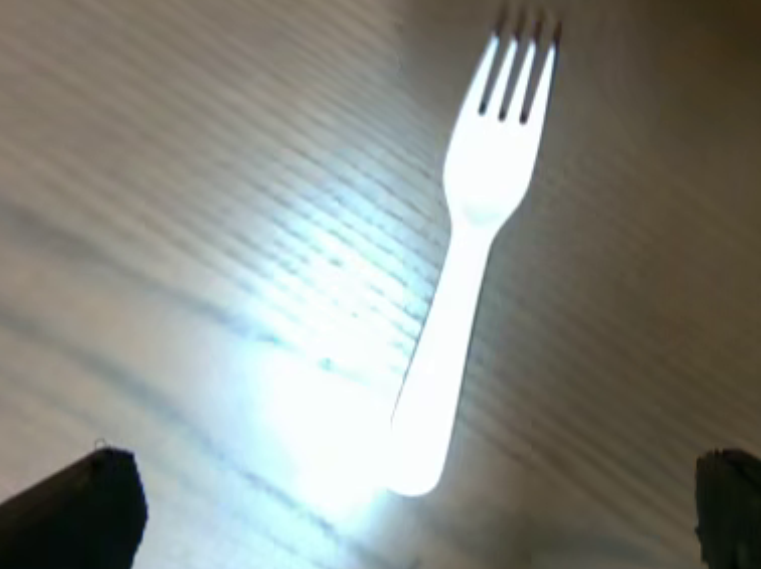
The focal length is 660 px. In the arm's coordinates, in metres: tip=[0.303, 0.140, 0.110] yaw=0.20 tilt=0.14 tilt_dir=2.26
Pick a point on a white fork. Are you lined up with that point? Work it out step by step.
White fork: at (494, 143)
Spot straight below the gripper: (430, 237)
Offset right in the picture ≈ 0.019 m
Offset up in the picture ≈ 0.031 m
Picture right, in the arm's axes = (cos(yaw), sin(yaw)) = (cos(0.20), sin(0.20)) = (0.980, 0.199)
Picture up, in the arm's axes = (-sin(yaw), cos(yaw)) = (-0.199, 0.980)
Move = offset right · picture right + offset up · picture up = 0.019 · (0.980, 0.199) + 0.031 · (-0.199, 0.980) = (0.012, 0.034) m
Target = tip + move = (0.303, 0.140) + (0.012, 0.034) = (0.315, 0.174) m
Length of the move = √(0.012² + 0.034²) = 0.036 m
Lined up (within 0.02 m)? 0.036 ≥ 0.02, so no
